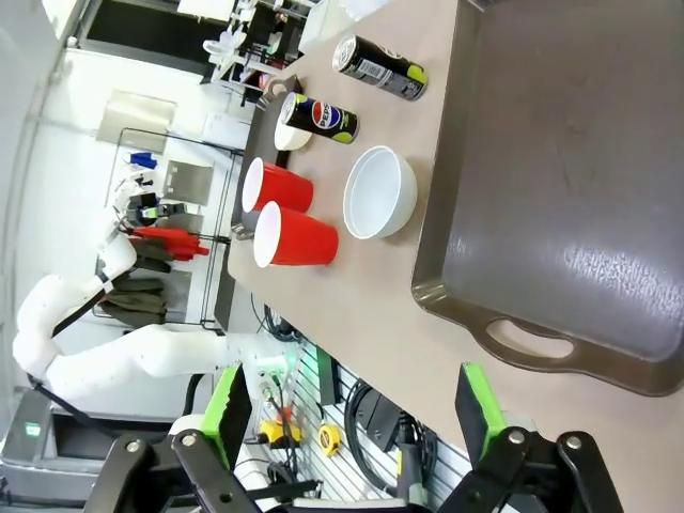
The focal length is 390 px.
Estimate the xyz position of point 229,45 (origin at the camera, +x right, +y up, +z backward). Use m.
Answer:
(-0.902, 1.739, -2.644)

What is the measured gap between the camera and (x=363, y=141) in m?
0.568

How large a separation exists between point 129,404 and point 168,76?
12.338 feet

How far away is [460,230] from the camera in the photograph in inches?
15.19

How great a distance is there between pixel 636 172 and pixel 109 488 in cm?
34.6

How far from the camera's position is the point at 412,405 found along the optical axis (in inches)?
16.22

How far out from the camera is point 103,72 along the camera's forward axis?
3.371 metres

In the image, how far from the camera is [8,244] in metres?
3.027

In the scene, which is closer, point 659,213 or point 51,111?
point 659,213

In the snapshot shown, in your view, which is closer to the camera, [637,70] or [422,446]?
[637,70]

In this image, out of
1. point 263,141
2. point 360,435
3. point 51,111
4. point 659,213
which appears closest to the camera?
point 659,213

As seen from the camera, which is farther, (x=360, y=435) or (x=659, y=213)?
(x=360, y=435)

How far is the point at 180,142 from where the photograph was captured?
395.1 centimetres

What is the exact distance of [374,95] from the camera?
559mm

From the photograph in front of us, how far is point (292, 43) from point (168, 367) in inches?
114.95

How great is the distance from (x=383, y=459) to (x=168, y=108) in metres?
4.313

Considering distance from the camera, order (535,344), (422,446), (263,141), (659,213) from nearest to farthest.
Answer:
1. (659,213)
2. (535,344)
3. (422,446)
4. (263,141)

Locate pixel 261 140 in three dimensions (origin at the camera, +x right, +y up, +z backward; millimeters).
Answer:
(-225, 342, -1016)

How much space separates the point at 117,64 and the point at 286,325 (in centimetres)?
418.3

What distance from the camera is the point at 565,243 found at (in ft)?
0.925

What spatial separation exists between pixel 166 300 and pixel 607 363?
4.329 meters

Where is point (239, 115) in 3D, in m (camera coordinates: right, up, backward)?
(-1.198, 1.728, -4.177)

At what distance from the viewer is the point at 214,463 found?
88 mm
